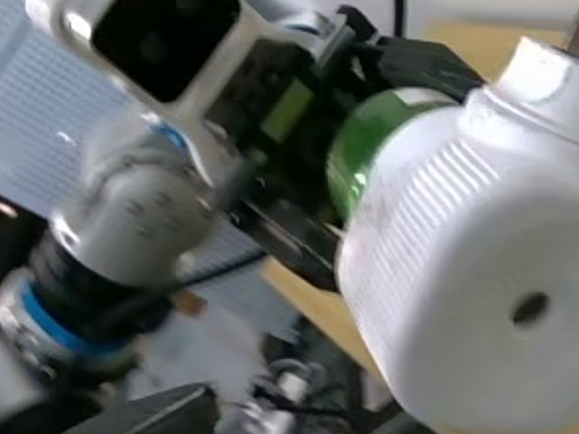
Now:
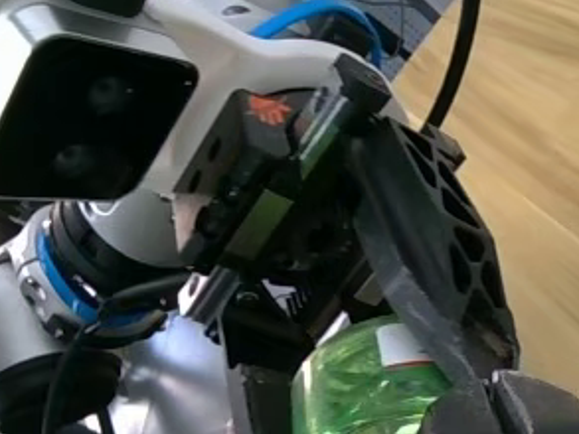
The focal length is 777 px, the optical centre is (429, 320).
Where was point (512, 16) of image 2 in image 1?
hidden
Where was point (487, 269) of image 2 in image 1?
moved
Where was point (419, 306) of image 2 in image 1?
moved
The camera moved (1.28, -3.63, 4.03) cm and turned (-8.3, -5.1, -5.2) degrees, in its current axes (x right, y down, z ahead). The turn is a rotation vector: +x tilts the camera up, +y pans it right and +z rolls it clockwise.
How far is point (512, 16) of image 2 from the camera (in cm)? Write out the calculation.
Same point in image 1: hidden, so can't triangulate
Estimated depth ~ 57.2 cm
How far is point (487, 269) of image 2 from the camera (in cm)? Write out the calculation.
Same point in image 1: it moved, so can't triangulate
Estimated depth ~ 15.1 cm
